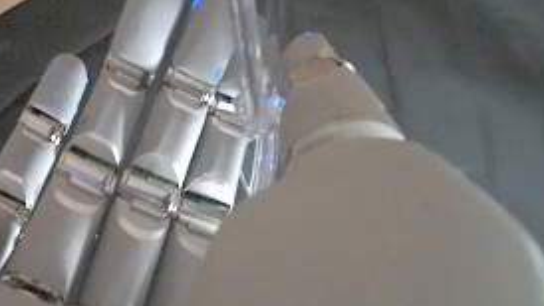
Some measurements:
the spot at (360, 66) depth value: 61cm
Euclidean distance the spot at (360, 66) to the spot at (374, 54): 2cm
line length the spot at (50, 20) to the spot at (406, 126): 46cm
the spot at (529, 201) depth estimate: 69cm
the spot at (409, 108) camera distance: 64cm
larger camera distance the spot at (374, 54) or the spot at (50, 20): The spot at (374, 54)
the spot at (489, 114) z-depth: 66cm
